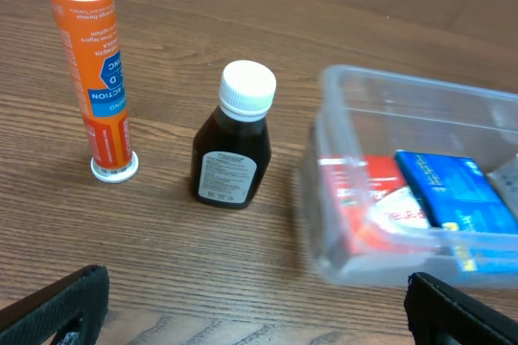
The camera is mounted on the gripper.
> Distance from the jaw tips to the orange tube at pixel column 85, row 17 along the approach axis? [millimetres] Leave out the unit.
85
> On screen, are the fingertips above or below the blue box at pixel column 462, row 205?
Below.
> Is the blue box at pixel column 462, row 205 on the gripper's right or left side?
right
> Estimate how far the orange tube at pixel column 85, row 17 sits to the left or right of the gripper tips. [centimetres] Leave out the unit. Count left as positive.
7.6
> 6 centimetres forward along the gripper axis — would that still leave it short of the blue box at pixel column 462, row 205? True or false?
True.
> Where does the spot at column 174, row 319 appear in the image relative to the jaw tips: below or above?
Below.
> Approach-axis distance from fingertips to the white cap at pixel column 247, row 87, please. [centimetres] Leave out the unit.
9.1
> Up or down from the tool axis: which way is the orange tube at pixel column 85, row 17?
up
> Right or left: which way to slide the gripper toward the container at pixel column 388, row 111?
right
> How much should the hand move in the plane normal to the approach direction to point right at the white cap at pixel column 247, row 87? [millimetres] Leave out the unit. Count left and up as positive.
(3, 42)
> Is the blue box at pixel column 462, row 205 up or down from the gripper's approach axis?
down
